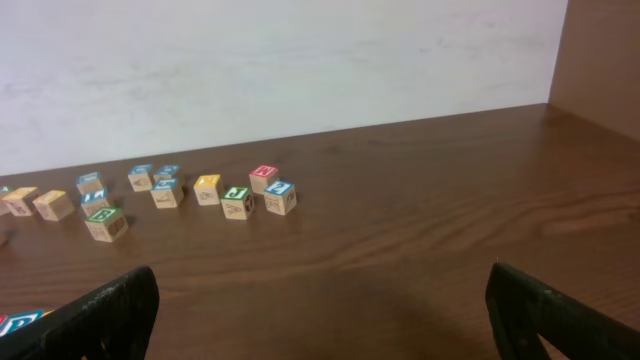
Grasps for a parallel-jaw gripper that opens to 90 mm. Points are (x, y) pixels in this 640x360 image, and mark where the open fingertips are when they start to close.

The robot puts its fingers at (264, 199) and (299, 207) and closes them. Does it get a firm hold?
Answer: Yes

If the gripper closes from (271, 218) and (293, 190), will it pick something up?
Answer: Yes

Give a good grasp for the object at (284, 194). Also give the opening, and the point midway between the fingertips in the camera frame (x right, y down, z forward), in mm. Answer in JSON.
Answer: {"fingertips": [[257, 214], [304, 194]], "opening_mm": 69, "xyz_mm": [-45, 33, 416]}

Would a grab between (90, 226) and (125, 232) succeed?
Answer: Yes

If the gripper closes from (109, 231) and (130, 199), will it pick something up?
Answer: No

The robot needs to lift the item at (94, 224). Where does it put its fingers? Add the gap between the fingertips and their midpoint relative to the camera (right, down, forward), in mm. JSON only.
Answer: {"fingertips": [[89, 239], [125, 216]], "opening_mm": 49, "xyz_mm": [-261, 61, 403]}

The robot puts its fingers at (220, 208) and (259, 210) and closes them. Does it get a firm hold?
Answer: Yes

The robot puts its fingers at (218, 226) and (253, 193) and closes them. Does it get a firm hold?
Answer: Yes

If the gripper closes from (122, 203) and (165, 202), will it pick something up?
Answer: No

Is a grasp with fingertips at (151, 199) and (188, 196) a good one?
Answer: Yes

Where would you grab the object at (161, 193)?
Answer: [[148, 205], [188, 189]]

